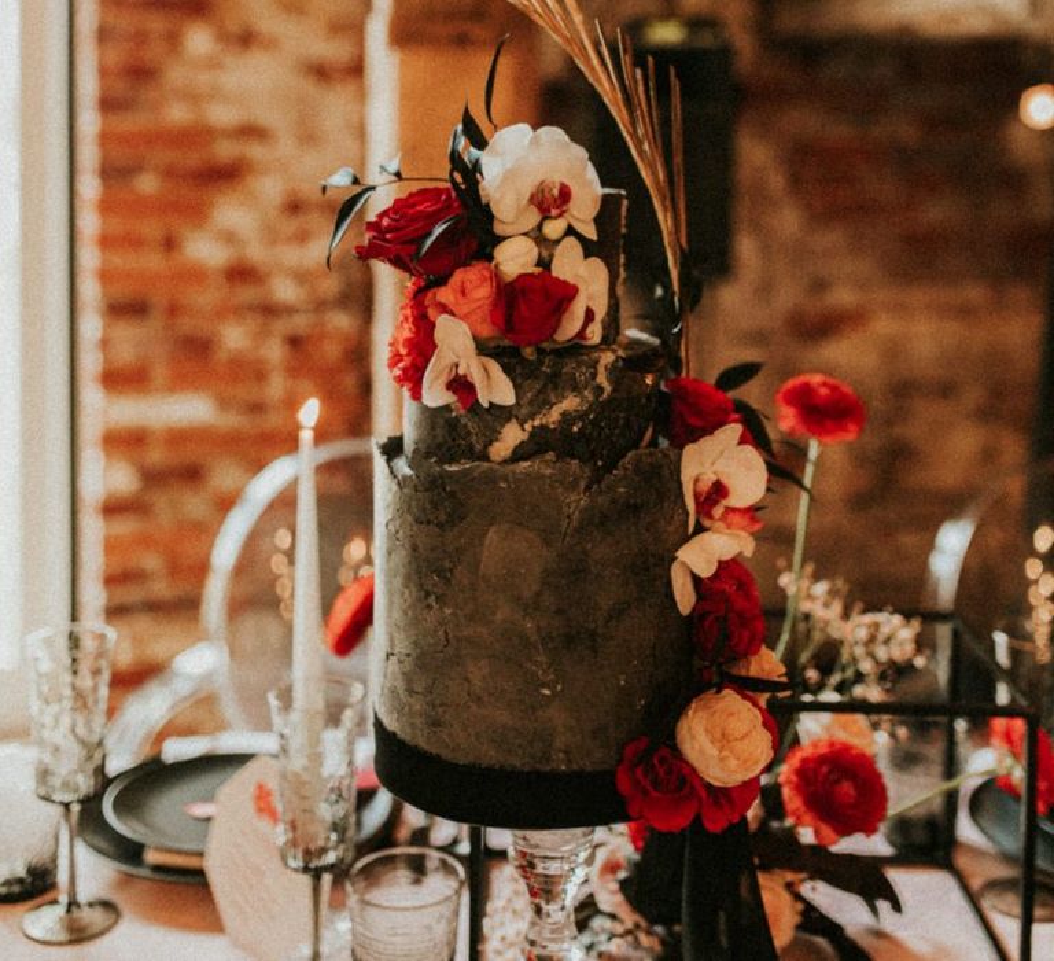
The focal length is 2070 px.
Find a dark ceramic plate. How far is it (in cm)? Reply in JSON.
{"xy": [216, 765], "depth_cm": 172.8}
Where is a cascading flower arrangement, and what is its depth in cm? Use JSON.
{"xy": [486, 260], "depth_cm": 126.7}
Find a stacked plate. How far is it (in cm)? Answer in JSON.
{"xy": [181, 814], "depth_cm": 163.4}
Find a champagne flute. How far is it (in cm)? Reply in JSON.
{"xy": [69, 759], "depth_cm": 149.4}
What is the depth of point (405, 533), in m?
1.276
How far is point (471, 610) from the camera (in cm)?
125.3
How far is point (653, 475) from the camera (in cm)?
126.2
